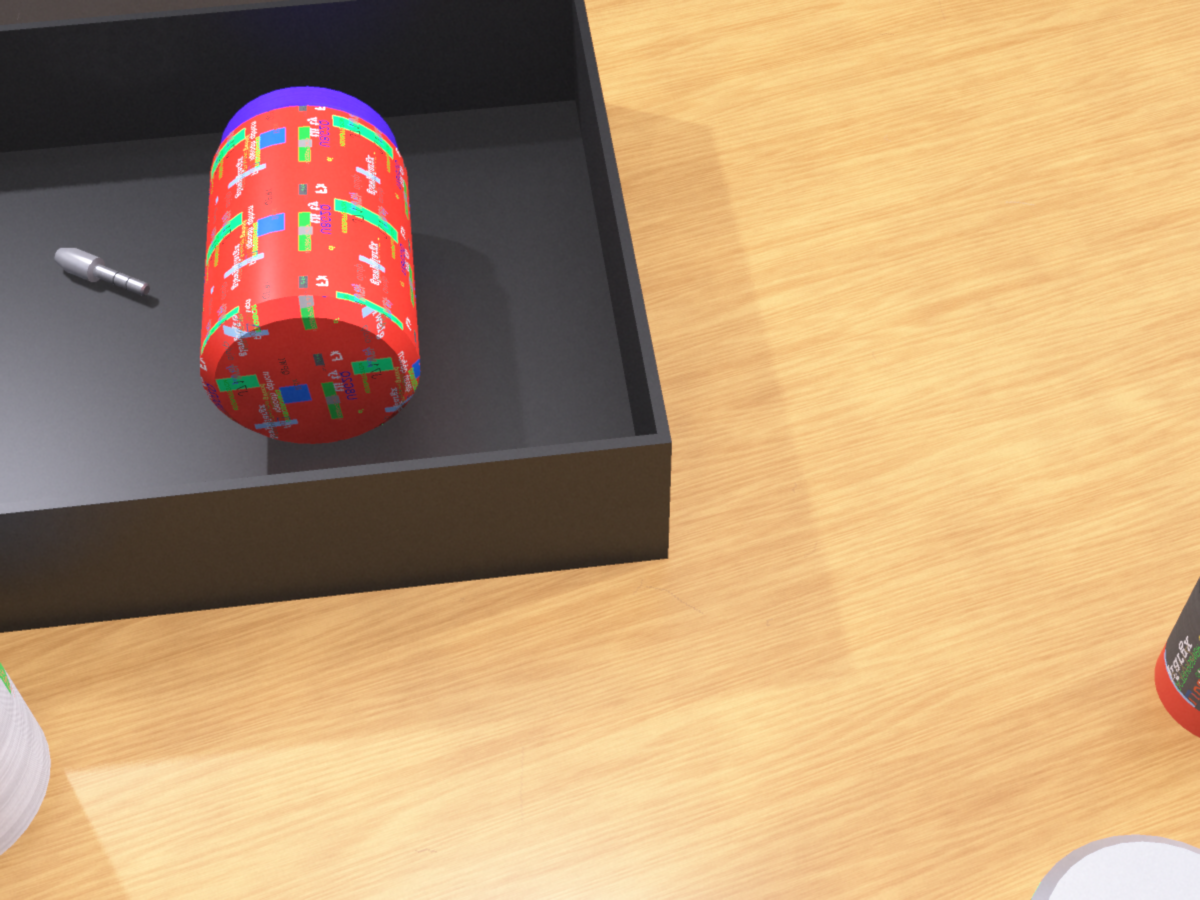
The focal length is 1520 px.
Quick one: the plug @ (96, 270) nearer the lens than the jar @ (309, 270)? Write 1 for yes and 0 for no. 0
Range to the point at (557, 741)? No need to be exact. 570 mm
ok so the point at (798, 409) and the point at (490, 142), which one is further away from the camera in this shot The point at (490, 142)
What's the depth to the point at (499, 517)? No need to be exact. 586 mm
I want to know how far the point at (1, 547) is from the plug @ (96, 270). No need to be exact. 196 mm
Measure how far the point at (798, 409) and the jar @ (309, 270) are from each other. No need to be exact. 220 mm
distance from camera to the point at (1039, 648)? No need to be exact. 592 mm
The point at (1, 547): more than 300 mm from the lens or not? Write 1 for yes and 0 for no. 1
